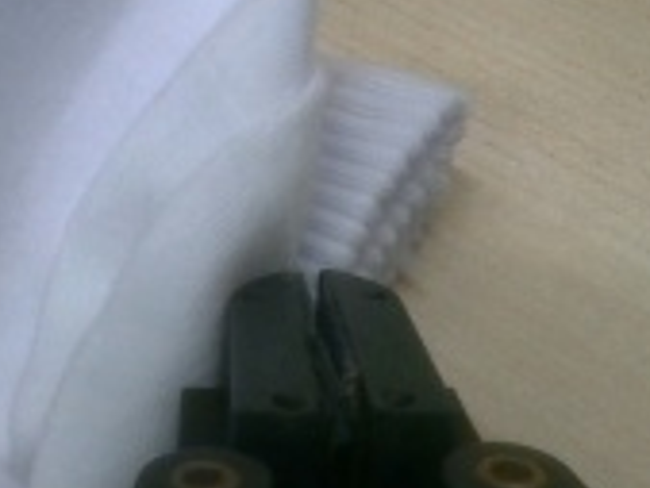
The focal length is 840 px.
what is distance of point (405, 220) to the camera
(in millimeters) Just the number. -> 109
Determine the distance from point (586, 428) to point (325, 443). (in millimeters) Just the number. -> 59
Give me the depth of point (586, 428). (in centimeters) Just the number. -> 11.8
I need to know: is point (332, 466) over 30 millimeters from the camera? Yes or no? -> Yes
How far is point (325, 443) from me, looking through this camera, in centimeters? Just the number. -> 7.3
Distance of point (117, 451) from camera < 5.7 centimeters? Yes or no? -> No
